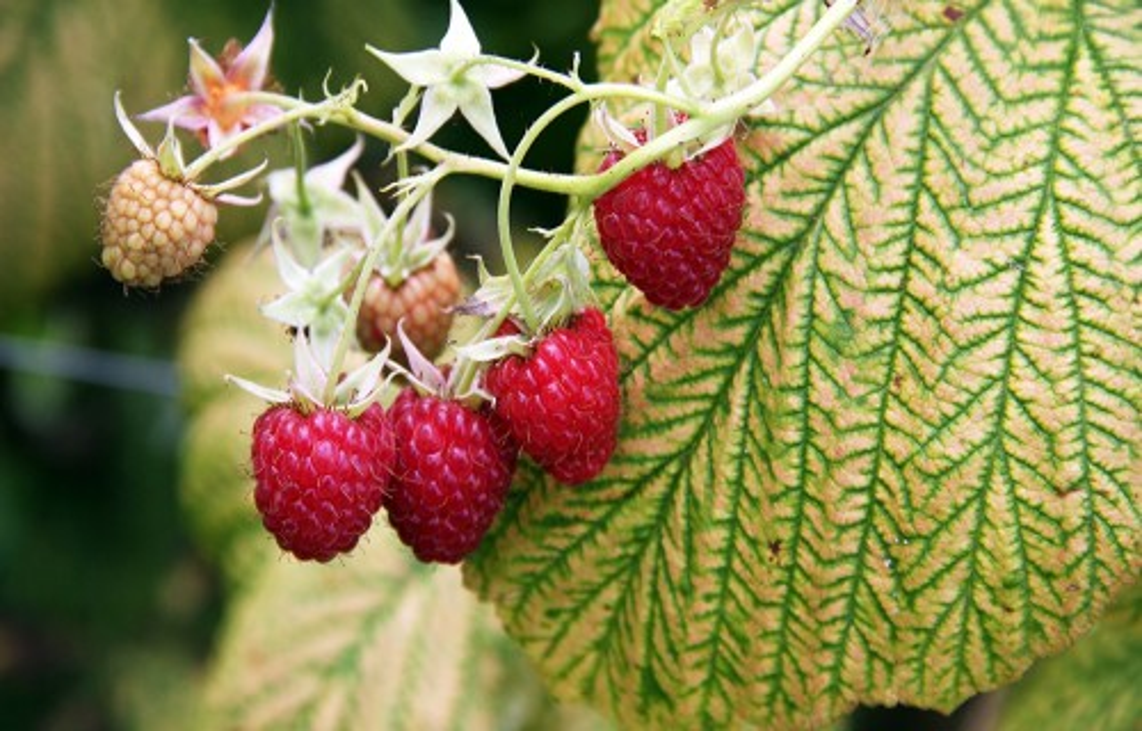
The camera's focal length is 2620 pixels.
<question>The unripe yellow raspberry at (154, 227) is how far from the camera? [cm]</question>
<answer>About 32.3 centimeters from the camera.</answer>
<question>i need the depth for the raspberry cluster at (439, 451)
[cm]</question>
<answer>Close to 34.3 centimeters.</answer>
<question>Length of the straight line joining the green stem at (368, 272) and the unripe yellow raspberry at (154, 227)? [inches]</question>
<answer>About 1.1 inches.</answer>
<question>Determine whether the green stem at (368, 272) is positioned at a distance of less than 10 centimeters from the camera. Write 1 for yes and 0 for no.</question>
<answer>0</answer>
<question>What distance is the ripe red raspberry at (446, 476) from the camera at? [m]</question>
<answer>Somewhere near 0.343 meters.</answer>
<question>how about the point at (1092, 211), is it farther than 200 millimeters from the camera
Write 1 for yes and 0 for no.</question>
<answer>1</answer>
